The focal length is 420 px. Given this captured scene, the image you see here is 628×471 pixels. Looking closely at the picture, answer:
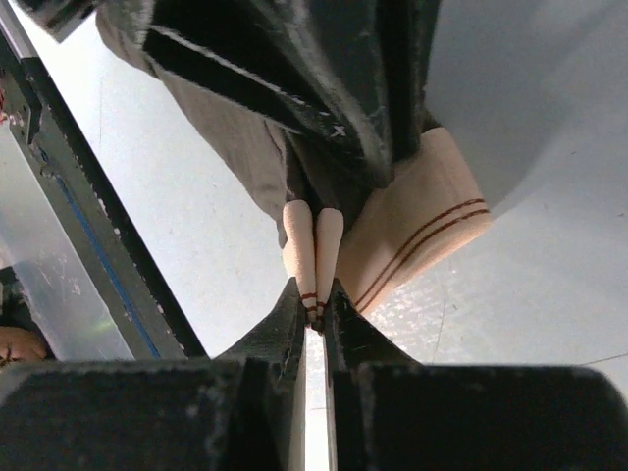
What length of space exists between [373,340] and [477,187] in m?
0.067

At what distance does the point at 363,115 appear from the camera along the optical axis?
93 millimetres

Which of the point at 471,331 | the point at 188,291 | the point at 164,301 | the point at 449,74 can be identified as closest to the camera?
the point at 449,74

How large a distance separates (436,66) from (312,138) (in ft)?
0.157

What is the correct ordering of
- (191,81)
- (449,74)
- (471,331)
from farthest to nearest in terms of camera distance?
1. (471,331)
2. (449,74)
3. (191,81)

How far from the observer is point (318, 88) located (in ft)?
0.325

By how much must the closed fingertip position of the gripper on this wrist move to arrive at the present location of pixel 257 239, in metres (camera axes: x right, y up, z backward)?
(-0.032, 0.015, -0.084)

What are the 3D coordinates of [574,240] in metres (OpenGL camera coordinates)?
(0.079, -0.002, -0.126)

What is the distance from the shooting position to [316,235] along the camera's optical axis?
0.421ft

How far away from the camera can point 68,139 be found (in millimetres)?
368

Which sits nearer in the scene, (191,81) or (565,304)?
(191,81)

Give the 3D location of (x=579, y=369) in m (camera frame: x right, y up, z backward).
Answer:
(0.022, -0.011, -0.034)

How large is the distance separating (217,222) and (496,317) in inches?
6.48

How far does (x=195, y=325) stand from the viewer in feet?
1.069

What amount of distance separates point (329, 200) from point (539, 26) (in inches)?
2.95

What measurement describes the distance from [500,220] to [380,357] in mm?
82

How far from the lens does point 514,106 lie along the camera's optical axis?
0.124 m

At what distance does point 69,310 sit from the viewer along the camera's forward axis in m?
0.564

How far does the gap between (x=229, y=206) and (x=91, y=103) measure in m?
0.159

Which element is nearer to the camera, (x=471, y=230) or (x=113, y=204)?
(x=471, y=230)

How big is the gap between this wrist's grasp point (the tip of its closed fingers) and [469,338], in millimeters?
65

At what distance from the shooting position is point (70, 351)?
65.2cm

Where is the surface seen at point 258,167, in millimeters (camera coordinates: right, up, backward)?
(-24, 30, -186)

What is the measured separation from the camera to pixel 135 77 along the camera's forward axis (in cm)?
25.8

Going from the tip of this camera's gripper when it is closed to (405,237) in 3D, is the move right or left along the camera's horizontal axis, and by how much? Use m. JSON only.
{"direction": "right", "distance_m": 0.029}

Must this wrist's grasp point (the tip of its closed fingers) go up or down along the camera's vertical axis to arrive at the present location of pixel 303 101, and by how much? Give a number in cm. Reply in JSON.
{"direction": "up", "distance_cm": 5.1}

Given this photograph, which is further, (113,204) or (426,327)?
(113,204)
